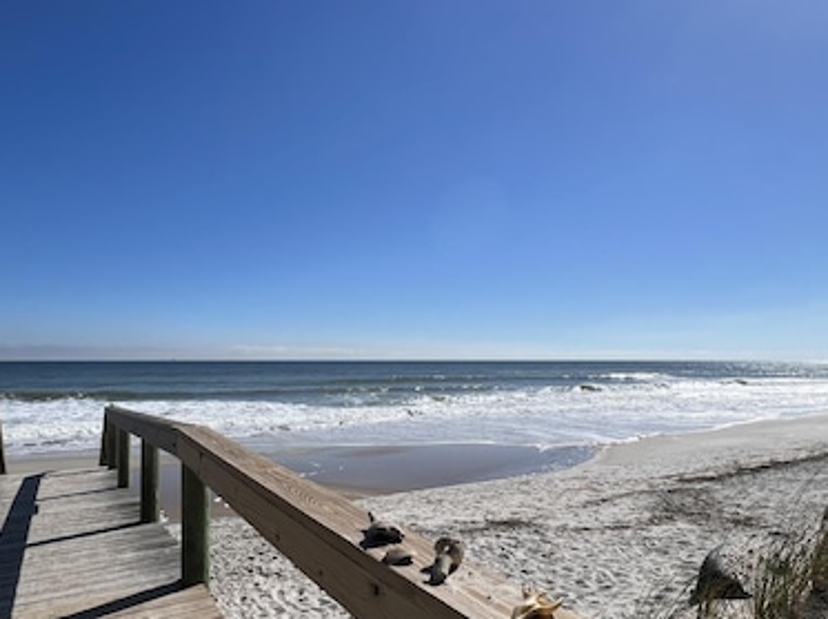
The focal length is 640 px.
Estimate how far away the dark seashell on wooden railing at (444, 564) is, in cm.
130.8
